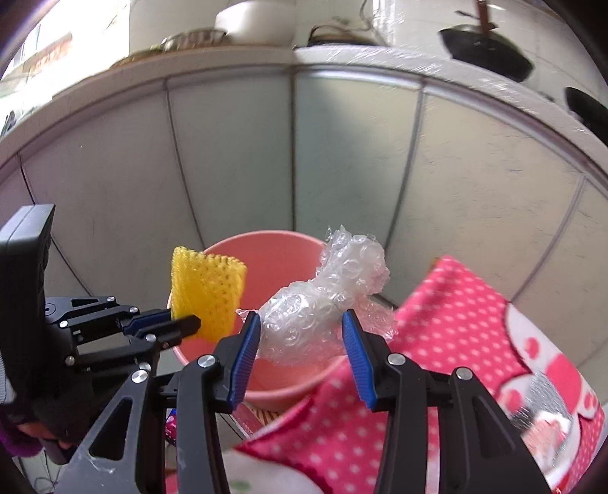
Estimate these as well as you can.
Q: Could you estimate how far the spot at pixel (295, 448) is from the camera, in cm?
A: 13.1 cm
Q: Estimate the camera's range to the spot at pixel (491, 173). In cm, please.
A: 33.0 cm
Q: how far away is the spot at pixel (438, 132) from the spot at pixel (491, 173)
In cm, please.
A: 13.7 cm
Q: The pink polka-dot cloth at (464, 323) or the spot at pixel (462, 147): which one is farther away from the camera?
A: The spot at pixel (462, 147)
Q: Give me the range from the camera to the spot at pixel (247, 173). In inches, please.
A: 24.2 in
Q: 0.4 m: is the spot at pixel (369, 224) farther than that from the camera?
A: Yes
